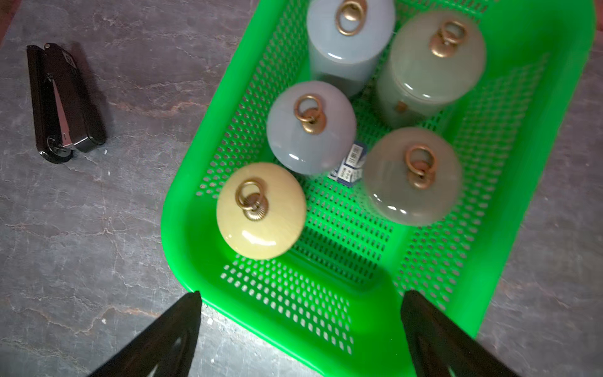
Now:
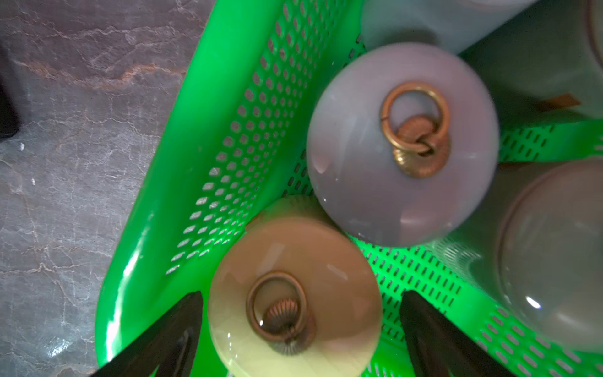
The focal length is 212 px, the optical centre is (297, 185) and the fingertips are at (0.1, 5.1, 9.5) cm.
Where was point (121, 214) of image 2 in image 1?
[161, 192]
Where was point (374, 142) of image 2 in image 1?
[293, 120]
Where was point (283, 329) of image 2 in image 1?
[251, 204]
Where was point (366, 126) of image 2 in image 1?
[289, 114]
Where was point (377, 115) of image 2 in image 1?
[293, 109]
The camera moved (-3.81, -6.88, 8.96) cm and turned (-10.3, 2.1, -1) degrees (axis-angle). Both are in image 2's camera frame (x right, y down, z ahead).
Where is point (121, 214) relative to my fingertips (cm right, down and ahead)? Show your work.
In image 1: (161, 192)
Lens distortion: small
With the camera's turn undone = (161, 192) rotated by (10.3, -2.1, 1) degrees = (148, 151)
Parallax in y = 151 - 214 = -63 px
Pixels from centre = 151 - 185 = -34 px
Depth = (focal length * move down - pixels from centre * move ahead) / parallax = (212 * (-6.88) - (-34) * 8.96) / (-63) = (-1458.56 - (-304.64)) / (-63) = -1153.92 / (-63) = 18.3 cm
Right of the camera = (x - centre x) * depth / focal length = (121 - 297) * 18.3 / 212 = -15.2 cm
Down from the camera = (y - centre y) * depth / focal length = (214 - 185) * 18.3 / 212 = 2.5 cm
From the fingertips = (right, down, depth) - fingertips = (-15.2, 2.5, 18.3) - (0.1, 5.1, 9.5) = (-15.3, -2.6, 8.8) cm
Would closing now pinch that exact spot? no
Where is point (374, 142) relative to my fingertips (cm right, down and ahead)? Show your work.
In image 1: (293, 120)
Lens distortion: small
With the camera's turn undone = (293, 120) rotated by (10.3, -2.1, 1) degrees = (286, 75)
Parallax in x = 286 - 374 = -88 px
Pixels from centre = 286 - 297 = -11 px
Depth = (focal length * move right - pixels from centre * move ahead) / parallax = (212 * (-3.81) - (-11) * 8.96) / (-88) = (-807.72 - (-98.56)) / (-88) = -709.16 / (-88) = 8.1 cm
Right of the camera = (x - centre x) * depth / focal length = (374 - 297) * 8.1 / 212 = 2.9 cm
Down from the camera = (y - centre y) * depth / focal length = (142 - 185) * 8.1 / 212 = -1.6 cm
From the fingertips = (right, down, depth) - fingertips = (2.9, -1.6, 8.1) - (0.1, 5.1, 9.5) = (2.8, -6.7, -1.4) cm
Would closing now pinch that exact spot? no
